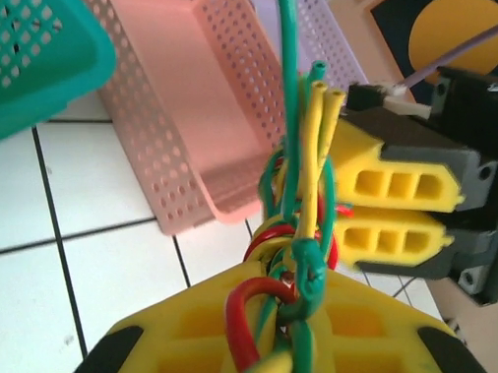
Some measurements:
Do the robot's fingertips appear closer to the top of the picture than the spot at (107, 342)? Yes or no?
Yes.

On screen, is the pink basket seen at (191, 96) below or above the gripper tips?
The pink basket seen at (191, 96) appears above the gripper tips in the image.

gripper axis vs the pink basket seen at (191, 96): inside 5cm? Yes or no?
No

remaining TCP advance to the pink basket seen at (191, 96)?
Close to 366mm.

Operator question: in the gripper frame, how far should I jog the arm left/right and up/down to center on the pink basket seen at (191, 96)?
Move 101mm left and 86mm down.

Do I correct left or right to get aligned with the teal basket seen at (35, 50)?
Easy: left.

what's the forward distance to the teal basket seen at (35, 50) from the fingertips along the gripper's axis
210mm or so.

